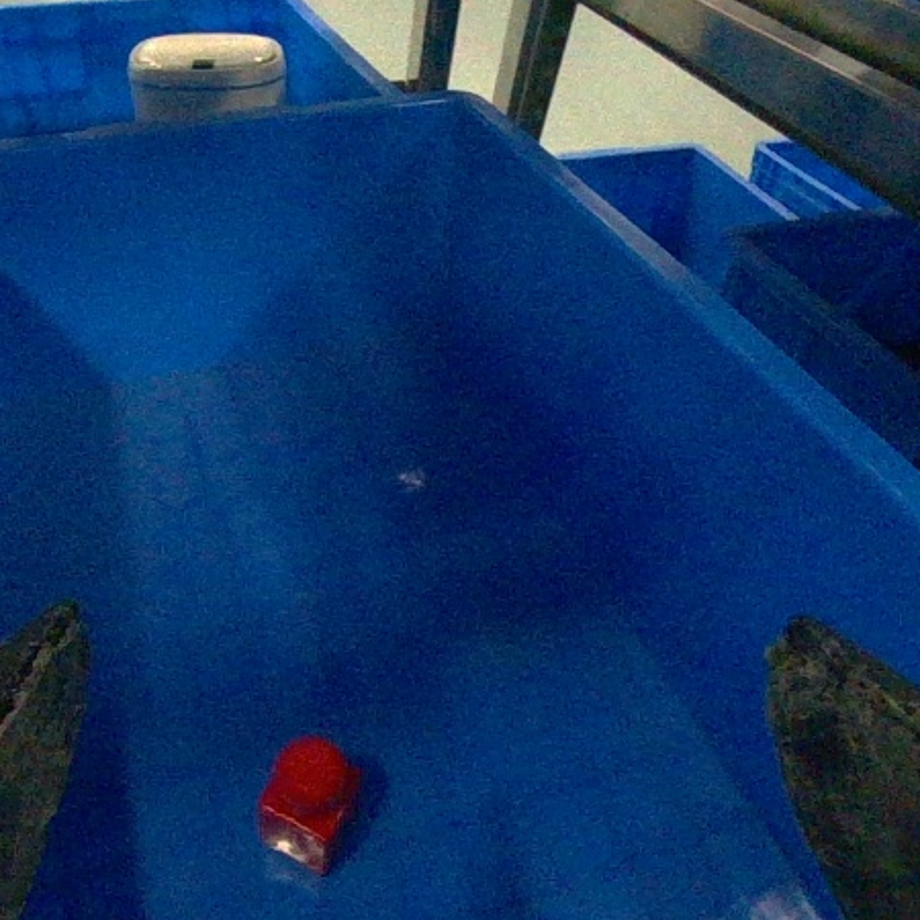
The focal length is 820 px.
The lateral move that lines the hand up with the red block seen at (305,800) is 30 mm left.
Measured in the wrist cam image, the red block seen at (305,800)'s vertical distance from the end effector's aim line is 195 mm down.
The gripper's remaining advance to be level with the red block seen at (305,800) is 117 mm.
